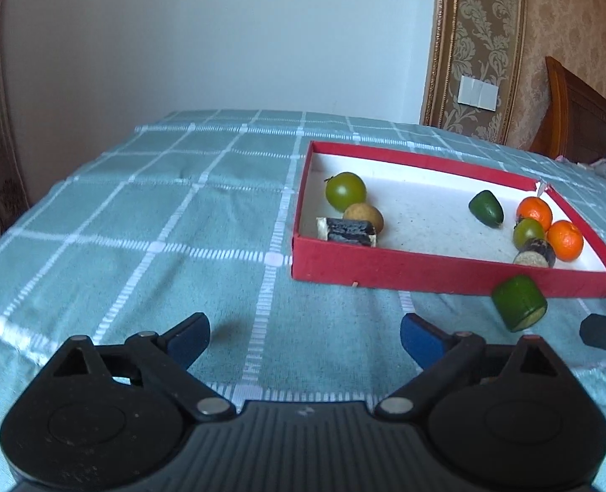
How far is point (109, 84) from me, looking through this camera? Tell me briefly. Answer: It's roughly 63.8 cm from the lens.
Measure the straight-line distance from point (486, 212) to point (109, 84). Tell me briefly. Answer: 88.8 cm or so.
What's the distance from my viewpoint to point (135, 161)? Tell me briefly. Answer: Somewhere near 36.0 cm.
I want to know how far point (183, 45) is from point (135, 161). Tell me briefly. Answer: Looks like 49.6 cm.
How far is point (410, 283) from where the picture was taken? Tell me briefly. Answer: Its depth is about 19.3 cm.
